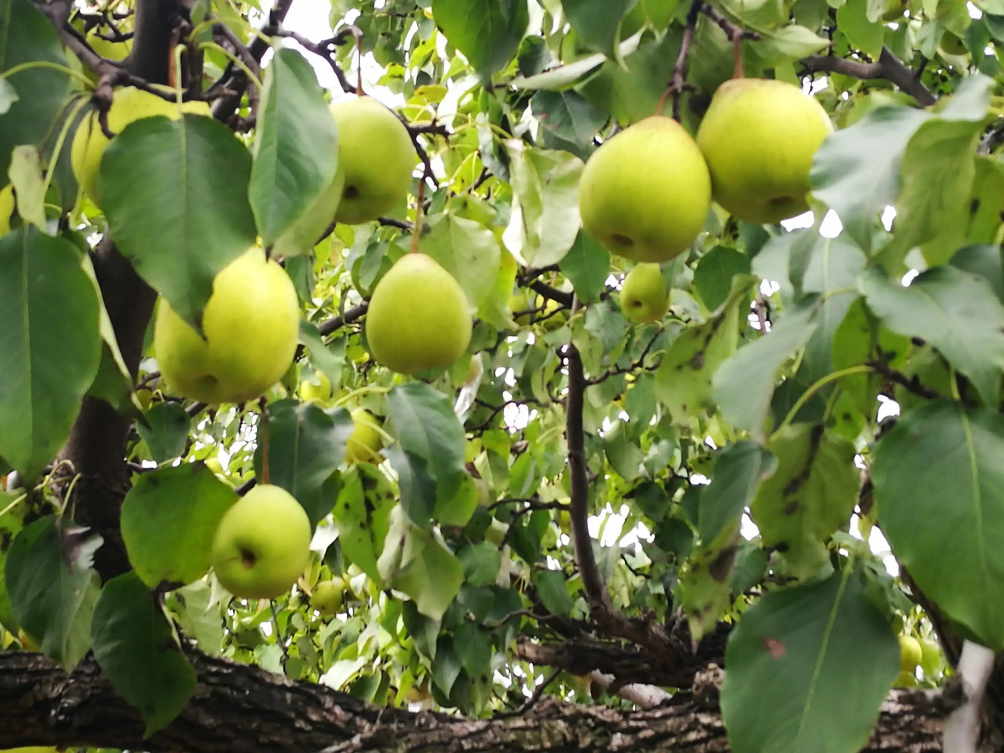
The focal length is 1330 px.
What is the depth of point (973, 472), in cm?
60.7
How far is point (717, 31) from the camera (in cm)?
71.3
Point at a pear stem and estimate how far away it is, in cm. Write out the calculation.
Pixel: (263, 442)
Edge pixels: (263, 397), (263, 483)
Span in the image = 483 − 397 = 86 px
Physical span ≈ 5.2 cm
Depth = focal length × physical span ÷ span in the image = 1330 × 5.2 ÷ 86 = 80.4 cm
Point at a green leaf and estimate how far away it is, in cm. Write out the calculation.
Pixel: (178, 205)
Edge pixels: (164, 117), (196, 326)
Span in the image = √((196 − 164)² + (326 − 117)²) = 211 px
Physical span ≈ 9.7 cm
Depth = focal length × physical span ÷ span in the image = 1330 × 9.7 ÷ 211 = 61.1 cm
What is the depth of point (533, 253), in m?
0.801
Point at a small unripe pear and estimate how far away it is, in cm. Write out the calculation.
Pixel: (418, 317)
Edge pixels: (412, 373), (422, 253)
Span in the image = √((422 − 412)² + (373 − 253)²) = 120 px
Physical span ≈ 7.2 cm
Depth = focal length × physical span ÷ span in the image = 1330 × 7.2 ÷ 120 = 79.8 cm
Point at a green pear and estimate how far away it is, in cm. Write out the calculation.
Pixel: (232, 335)
Edge pixels: (176, 389), (288, 276)
Span in the image = √((288 − 176)² + (389 − 276)²) = 159 px
Physical span ≈ 8.2 cm
Depth = focal length × physical span ÷ span in the image = 1330 × 8.2 ÷ 159 = 68.6 cm
